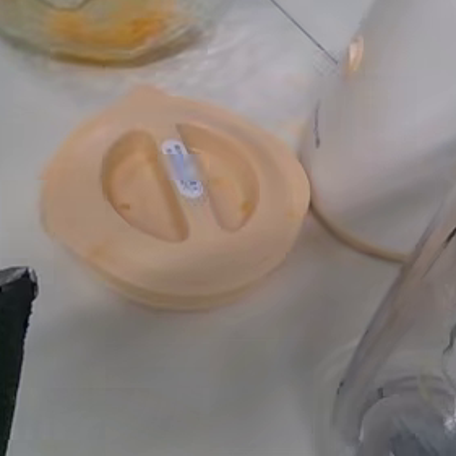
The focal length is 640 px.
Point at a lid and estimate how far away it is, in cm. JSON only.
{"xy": [182, 202], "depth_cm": 31.2}
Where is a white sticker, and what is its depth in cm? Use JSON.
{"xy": [182, 164], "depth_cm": 32.4}
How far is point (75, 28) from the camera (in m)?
0.363
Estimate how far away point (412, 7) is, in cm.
27.4
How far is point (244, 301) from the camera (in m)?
0.316
